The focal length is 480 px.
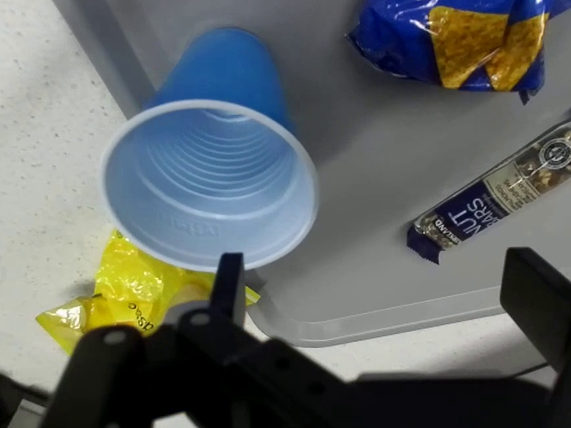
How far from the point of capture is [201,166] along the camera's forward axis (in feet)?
0.837

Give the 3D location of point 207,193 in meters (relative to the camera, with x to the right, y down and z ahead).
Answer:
(-0.040, -0.010, 0.250)

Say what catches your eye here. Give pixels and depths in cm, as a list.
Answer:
- nut bar (526, 177): 32.3 cm

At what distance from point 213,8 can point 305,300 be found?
0.859ft

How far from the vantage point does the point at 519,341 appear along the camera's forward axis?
478mm

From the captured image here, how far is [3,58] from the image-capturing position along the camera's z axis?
0.288 metres

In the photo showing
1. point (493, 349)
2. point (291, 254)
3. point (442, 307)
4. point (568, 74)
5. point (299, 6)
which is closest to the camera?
point (299, 6)

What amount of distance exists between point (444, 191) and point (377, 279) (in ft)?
0.339

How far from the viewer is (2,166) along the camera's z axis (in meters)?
0.339

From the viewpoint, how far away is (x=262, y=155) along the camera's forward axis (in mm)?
258

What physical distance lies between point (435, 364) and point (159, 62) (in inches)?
15.98

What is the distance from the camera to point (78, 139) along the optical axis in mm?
326

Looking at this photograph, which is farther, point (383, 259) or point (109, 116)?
point (383, 259)

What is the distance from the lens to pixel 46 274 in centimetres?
41.4

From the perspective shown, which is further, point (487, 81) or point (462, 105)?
point (462, 105)

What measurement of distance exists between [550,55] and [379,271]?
0.204 meters

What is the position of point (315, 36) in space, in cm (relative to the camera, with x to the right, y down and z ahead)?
(1.7, -10.3, 27.8)

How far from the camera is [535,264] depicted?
14.1 cm
